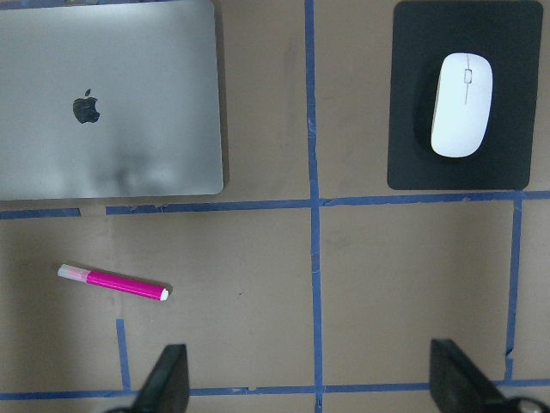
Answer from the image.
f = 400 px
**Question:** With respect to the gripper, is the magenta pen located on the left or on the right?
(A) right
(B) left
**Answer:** (B) left

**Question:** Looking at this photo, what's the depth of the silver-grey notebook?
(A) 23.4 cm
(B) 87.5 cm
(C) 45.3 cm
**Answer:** (C) 45.3 cm

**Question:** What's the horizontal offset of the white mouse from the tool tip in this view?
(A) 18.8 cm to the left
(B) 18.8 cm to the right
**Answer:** (B) 18.8 cm to the right

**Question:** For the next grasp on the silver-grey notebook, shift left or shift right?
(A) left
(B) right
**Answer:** (A) left

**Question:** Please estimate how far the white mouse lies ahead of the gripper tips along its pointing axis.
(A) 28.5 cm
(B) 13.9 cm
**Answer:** (A) 28.5 cm

